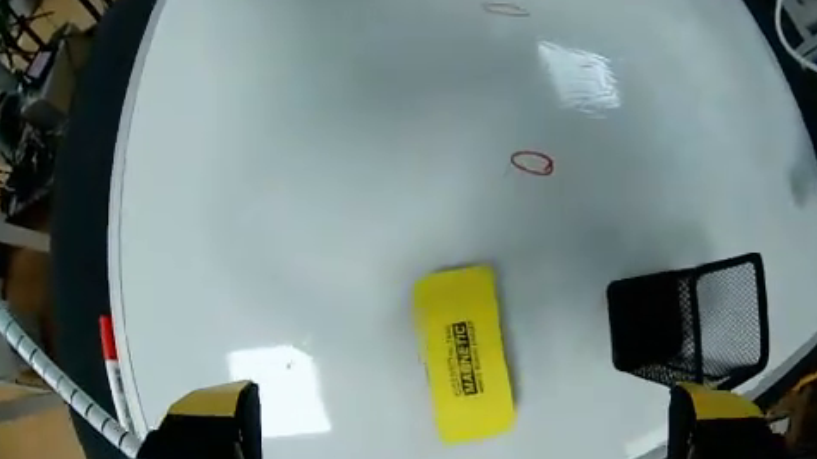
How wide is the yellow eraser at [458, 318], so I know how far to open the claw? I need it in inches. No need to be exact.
about 2 inches
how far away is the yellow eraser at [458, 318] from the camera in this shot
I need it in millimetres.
about 213 millimetres
